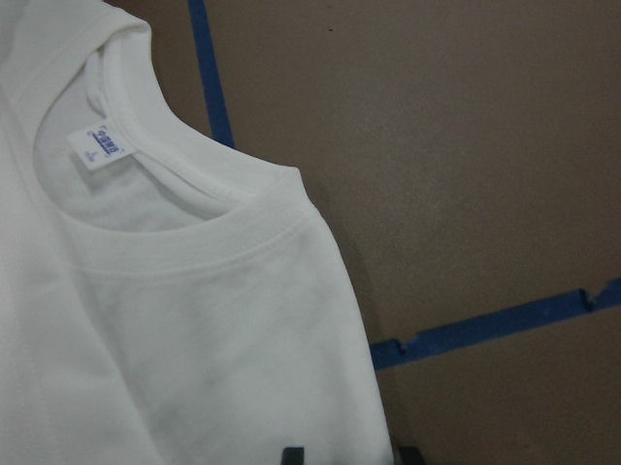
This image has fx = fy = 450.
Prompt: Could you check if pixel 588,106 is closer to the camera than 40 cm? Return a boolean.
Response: true

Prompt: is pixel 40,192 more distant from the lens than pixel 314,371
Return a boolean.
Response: true

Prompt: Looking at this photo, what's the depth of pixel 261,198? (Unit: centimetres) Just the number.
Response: 20.4

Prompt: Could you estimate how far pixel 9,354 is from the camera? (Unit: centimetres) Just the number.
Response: 17.6

